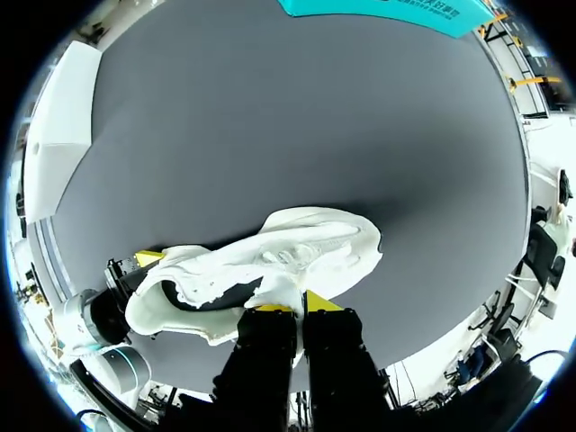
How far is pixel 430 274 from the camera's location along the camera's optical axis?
9.95 inches

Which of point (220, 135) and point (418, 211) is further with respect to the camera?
point (418, 211)

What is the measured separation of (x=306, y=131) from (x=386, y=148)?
0.329 ft

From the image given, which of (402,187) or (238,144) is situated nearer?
(238,144)

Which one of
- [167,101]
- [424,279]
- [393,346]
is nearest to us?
[167,101]

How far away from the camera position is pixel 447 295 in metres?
0.271

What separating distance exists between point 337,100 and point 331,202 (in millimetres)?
124

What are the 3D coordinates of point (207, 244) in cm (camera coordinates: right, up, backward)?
(-11.9, -2.9, -21.9)

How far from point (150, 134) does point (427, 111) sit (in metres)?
0.390

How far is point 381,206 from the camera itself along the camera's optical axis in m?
0.221

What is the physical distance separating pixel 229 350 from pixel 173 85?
0.437 metres

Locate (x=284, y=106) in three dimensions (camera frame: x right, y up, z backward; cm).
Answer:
(-1.8, 13.1, -18.7)

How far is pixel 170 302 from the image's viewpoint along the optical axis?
0.615ft

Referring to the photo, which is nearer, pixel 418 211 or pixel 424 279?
pixel 418 211

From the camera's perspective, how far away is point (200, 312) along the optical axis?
197 mm

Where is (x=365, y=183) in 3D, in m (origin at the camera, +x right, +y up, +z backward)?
(0.077, 0.046, -0.213)

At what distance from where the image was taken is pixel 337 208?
218 mm

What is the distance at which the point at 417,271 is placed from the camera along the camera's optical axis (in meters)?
0.248

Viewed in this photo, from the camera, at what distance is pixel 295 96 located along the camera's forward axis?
0.184m

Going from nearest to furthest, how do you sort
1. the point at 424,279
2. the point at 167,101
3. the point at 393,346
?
the point at 167,101
the point at 424,279
the point at 393,346

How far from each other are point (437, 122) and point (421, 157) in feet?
0.235

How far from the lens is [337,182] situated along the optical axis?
211mm

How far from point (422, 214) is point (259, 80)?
0.907 feet
